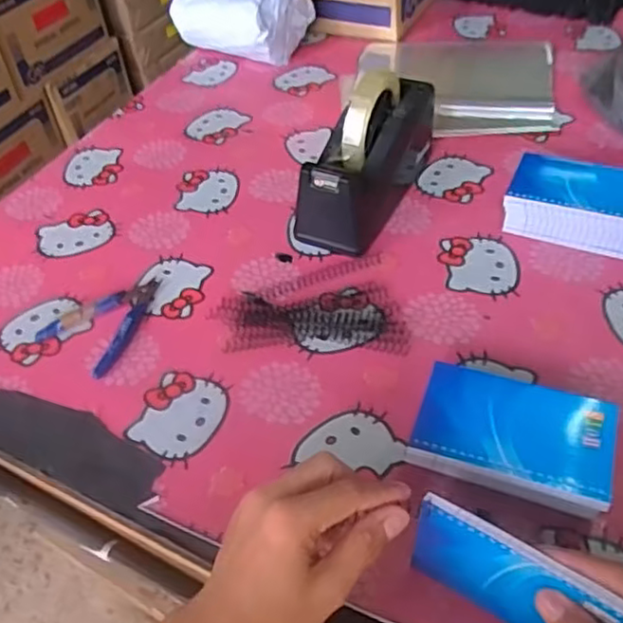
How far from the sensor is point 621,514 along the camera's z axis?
46.7 centimetres

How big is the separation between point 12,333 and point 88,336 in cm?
7.6

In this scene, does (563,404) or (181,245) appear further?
(181,245)

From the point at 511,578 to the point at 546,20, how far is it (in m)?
0.91

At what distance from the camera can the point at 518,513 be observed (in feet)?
1.55

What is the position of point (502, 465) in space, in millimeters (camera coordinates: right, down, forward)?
(128, 103, 453)

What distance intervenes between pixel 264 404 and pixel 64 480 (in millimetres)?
166

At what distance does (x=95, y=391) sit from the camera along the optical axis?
0.57m

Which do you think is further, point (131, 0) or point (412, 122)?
point (131, 0)

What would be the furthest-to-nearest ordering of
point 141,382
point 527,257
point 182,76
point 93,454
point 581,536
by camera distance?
point 182,76 > point 527,257 > point 141,382 > point 93,454 > point 581,536

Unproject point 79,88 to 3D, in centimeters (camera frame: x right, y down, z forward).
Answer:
(-79.7, -76.4, 224.2)

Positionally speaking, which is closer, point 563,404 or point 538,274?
point 563,404

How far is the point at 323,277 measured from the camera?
651 millimetres

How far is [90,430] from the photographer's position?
1.773 feet

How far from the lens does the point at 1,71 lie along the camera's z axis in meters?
1.95

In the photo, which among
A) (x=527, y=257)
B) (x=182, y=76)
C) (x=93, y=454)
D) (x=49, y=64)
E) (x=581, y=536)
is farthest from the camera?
(x=49, y=64)

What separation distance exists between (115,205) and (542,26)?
702mm

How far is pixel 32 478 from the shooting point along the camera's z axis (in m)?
0.52

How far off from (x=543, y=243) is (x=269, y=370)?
0.31 m

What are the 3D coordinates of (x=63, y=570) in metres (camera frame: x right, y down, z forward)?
(-0.527, 0.549, 1.407)

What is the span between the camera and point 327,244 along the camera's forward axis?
66.6 cm

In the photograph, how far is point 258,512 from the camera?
1.192 feet

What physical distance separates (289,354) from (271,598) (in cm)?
26.4
